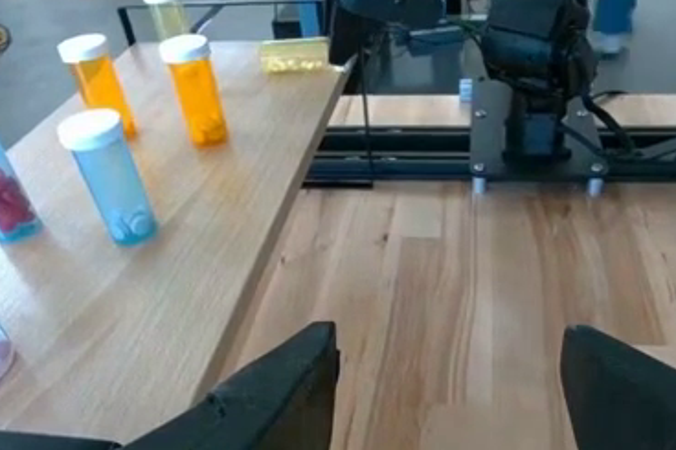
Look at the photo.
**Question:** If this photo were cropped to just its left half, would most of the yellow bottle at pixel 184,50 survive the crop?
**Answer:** Yes

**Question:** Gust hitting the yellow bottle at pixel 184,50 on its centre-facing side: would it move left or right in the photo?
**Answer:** Left

